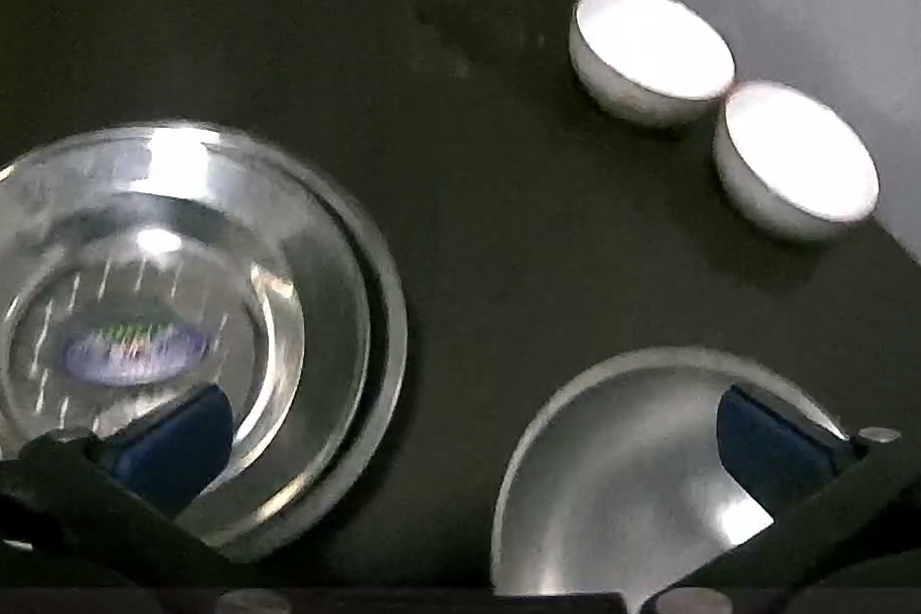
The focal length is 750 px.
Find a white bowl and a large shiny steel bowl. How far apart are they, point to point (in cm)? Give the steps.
White bowl: at (675, 78), depth ≈ 36.6 cm
Large shiny steel bowl: at (122, 269), depth ≈ 24.7 cm
Offset in the image plane ≈ 24.3 cm
Depth offset = 36.6 - 24.7 = 11.9 cm
Straight-line distance = √(offset in the image plane² + depth offset²) = √(24.3² + 11.9²) = 27.1 cm
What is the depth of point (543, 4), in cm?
42.7
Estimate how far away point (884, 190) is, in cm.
36.7
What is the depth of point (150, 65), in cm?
32.9
